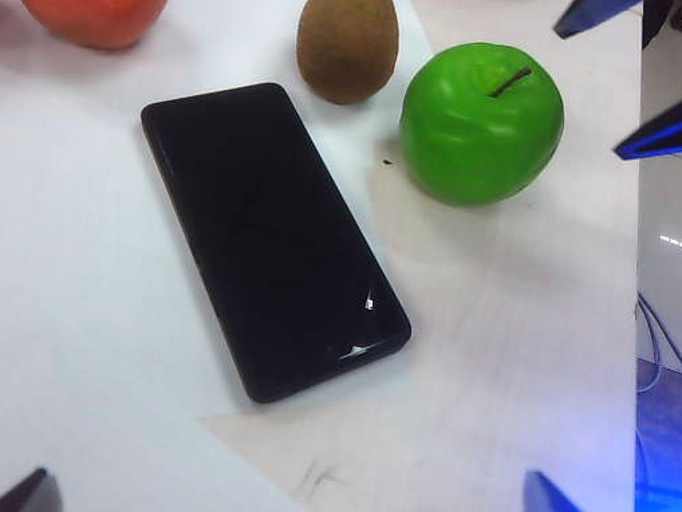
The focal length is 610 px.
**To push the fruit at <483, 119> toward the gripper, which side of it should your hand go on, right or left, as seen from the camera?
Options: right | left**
right

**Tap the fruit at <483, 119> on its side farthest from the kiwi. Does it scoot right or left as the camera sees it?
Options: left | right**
left

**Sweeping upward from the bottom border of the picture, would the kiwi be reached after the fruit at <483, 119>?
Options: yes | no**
yes

